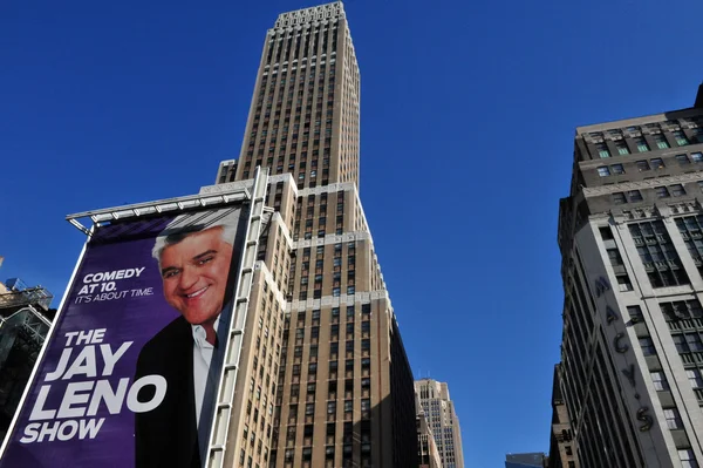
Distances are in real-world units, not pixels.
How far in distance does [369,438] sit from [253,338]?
20.1m

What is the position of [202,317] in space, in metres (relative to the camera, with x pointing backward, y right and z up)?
(-47.06, -11.91, -6.63)

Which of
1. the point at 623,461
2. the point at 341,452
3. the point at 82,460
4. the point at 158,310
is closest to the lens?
the point at 82,460

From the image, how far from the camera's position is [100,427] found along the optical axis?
1650 inches

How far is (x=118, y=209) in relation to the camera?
59.7 m

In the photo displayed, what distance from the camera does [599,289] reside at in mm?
67062

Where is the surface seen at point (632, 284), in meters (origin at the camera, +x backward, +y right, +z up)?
(-64.38, 30.59, -5.49)

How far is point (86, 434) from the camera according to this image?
4172 cm

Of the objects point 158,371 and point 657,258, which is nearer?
point 158,371

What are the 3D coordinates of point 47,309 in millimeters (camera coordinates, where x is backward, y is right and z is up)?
(-71812, -36978, -9120)

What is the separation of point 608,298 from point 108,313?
51.1 metres

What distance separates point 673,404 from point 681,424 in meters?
1.95

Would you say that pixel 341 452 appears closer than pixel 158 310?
No

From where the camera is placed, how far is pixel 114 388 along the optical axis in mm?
43750

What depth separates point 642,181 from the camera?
247 ft

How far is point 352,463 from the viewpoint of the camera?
248ft

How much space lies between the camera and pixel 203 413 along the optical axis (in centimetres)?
4131

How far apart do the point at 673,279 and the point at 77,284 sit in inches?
2387

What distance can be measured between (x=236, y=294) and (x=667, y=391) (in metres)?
41.3

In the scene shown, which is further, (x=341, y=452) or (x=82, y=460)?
(x=341, y=452)

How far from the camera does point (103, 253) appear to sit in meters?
55.7

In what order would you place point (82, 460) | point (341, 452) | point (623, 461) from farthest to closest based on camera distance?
point (341, 452), point (623, 461), point (82, 460)

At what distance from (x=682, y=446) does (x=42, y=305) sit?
6949 centimetres
